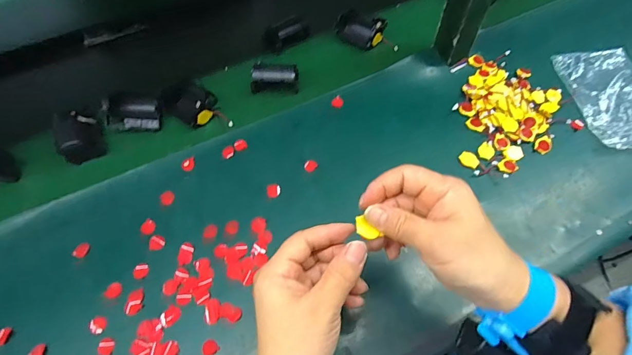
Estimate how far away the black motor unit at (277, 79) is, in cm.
52.4
